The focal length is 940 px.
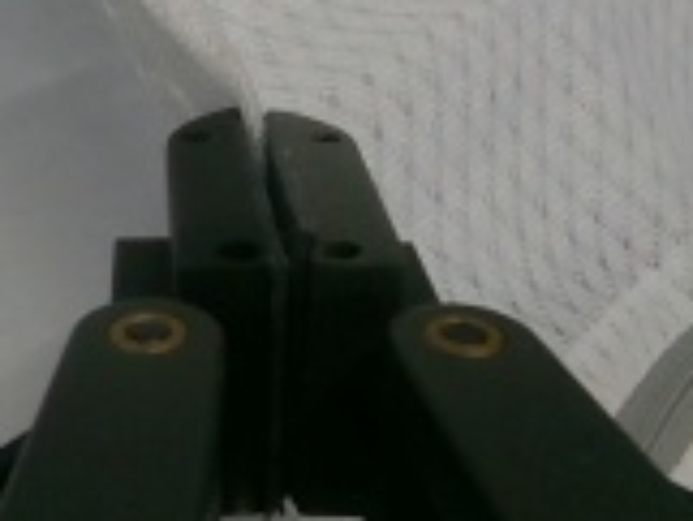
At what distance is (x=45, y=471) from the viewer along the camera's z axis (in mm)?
59

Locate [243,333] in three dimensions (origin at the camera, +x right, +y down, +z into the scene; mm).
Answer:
(-9, 6, 82)

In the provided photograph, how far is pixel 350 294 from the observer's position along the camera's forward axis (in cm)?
8.1

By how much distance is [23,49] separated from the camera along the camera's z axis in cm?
12.5

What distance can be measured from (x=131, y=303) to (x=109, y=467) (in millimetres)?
21

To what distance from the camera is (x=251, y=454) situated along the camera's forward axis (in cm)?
8.5

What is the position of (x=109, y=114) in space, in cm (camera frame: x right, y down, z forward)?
(-3.3, -2.0, 12.5)

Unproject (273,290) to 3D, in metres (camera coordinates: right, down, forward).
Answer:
(-0.007, 0.003, 0.081)

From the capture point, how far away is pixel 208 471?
62 millimetres

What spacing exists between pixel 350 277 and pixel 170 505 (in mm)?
29

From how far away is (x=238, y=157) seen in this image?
97mm

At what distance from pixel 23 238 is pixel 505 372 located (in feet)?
0.241

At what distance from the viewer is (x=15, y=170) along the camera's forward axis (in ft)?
0.405

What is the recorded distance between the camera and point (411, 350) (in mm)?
75

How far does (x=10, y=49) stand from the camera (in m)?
0.126
